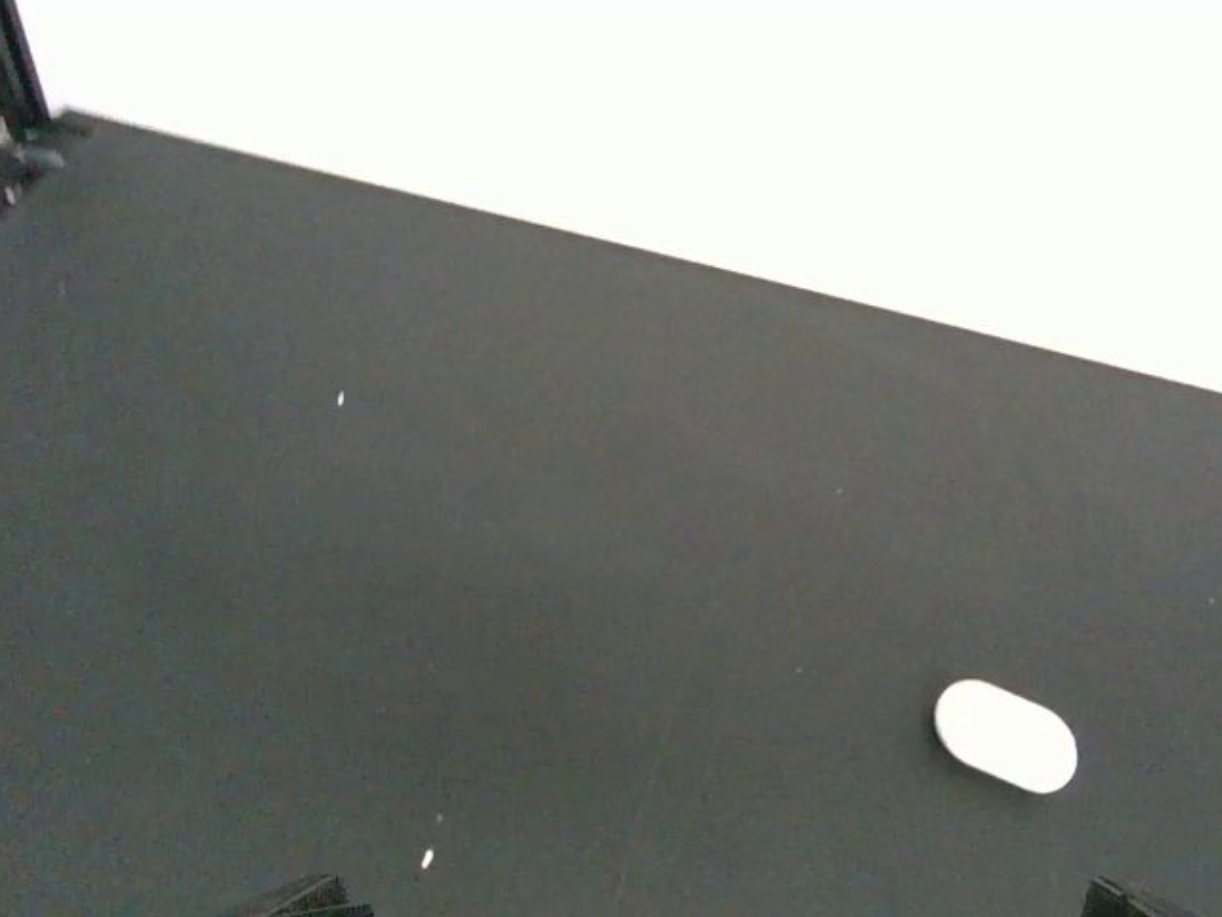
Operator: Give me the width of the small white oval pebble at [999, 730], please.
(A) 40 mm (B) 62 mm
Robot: A
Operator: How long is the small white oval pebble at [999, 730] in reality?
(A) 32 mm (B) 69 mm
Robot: B
